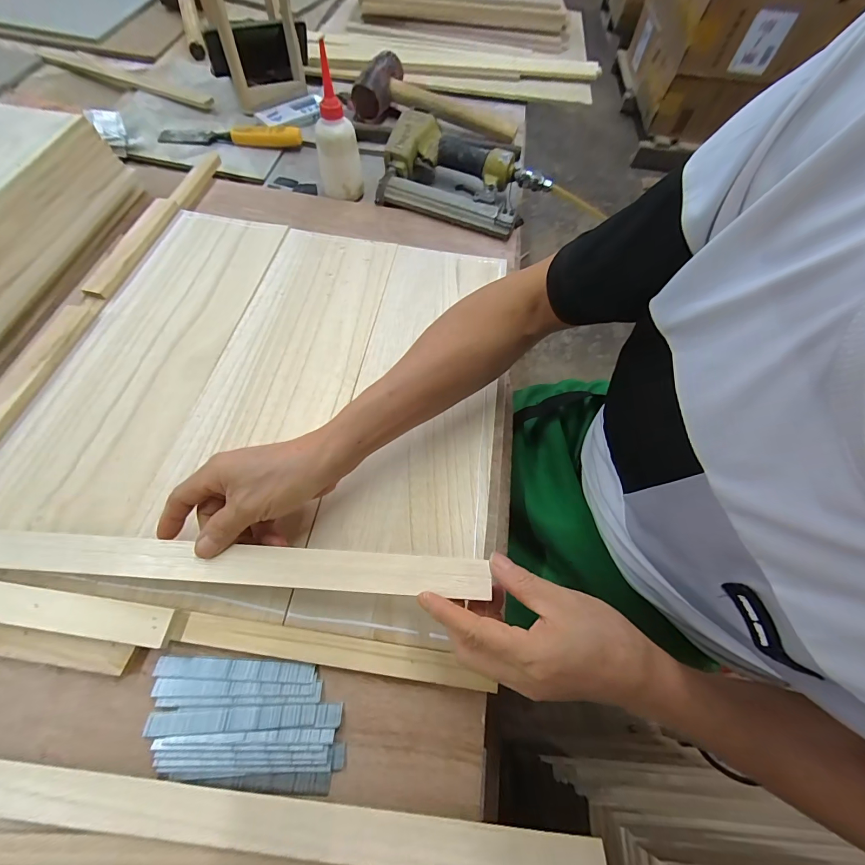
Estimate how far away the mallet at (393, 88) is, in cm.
65.8
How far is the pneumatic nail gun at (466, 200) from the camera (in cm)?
55.8
